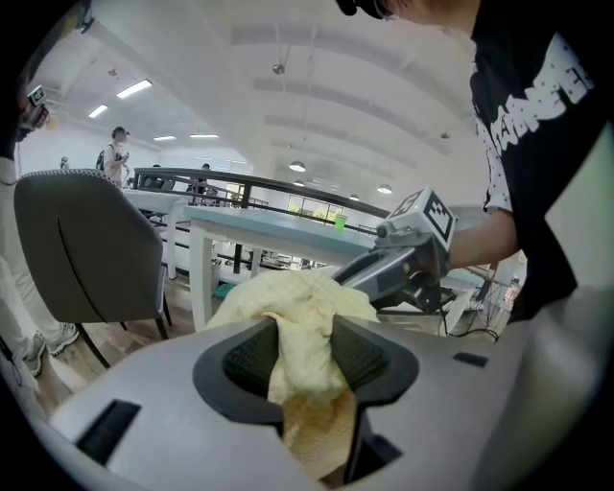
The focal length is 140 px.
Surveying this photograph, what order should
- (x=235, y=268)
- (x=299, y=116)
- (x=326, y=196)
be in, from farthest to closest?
1. (x=299, y=116)
2. (x=235, y=268)
3. (x=326, y=196)

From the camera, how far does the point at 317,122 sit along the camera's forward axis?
3.64 m

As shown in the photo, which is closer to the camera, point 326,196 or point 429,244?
point 429,244

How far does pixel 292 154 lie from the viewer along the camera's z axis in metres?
5.91

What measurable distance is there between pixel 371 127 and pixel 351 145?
1218 mm

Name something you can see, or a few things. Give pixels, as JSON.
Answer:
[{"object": "crumpled pale-yellow cloth", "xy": [299, 320]}]

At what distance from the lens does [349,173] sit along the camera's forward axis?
626.1 centimetres

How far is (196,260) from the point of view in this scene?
36.1cm

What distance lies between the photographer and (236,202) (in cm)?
117.3

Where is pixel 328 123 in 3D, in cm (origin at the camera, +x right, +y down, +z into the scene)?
(68.0, -369.7, 357.0)

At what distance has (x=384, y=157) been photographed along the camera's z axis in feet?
14.72

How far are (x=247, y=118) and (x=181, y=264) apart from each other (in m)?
4.04

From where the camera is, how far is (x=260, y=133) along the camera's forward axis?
13.425 feet

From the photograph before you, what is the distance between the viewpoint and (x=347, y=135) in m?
3.94

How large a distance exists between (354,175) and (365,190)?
1370 millimetres

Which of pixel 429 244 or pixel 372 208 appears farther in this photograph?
pixel 372 208

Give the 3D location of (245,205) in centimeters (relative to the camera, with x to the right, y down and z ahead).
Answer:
(-53.3, -34.7, 118.5)

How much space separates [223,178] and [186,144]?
6060mm
